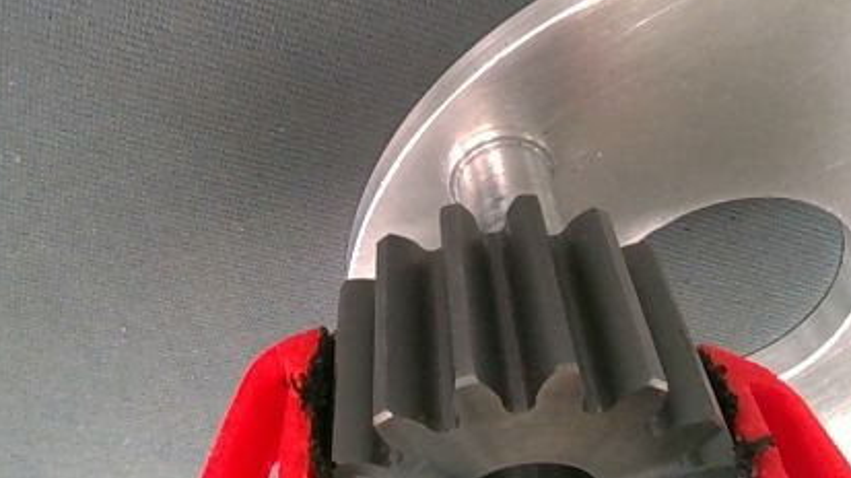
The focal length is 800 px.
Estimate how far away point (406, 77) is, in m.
0.120
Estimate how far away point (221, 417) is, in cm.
16.0
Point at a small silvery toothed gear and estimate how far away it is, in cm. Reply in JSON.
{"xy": [534, 437], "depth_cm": 7.5}
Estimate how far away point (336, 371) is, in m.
0.083
